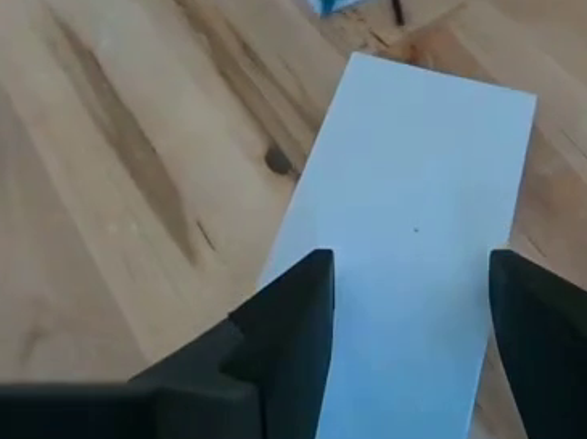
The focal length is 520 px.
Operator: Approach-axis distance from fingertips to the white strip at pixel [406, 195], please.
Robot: 0.024 m
